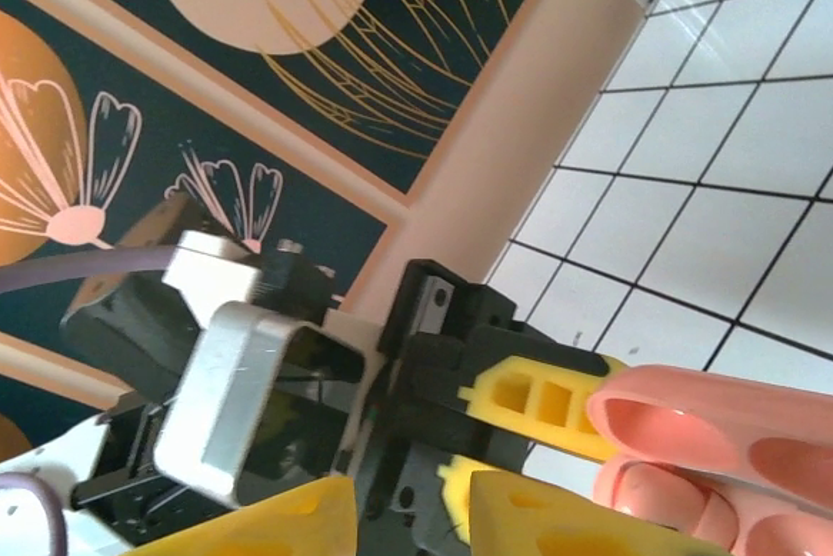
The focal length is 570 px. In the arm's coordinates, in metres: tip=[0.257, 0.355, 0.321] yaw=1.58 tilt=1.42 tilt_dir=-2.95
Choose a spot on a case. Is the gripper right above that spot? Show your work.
Case: pixel (720, 439)
Going straight down, the gripper lands: below the image
Offset right in the image ≈ 0.036 m
Offset up in the image ≈ 0.011 m
Image right, in the arm's axes = (cos(yaw), sin(yaw)) = (cos(1.58), sin(1.58)) = (-0.009, 1.000)
Image up, in the arm's axes = (-sin(yaw), cos(yaw)) = (-1.000, -0.009)
Move = offset right × image right + offset up × image up = 0.036 × (-0.009, 1.000) + 0.011 × (-1.000, -0.009) = (-0.011, 0.036) m
New position = tip + move = (0.257, 0.355) + (-0.011, 0.036) = (0.246, 0.391) m
Length of the move = √((-0.011)² + 0.036²) = 0.038 m
Lined up (within 0.02 m)? 0.038 ≥ 0.02, so no
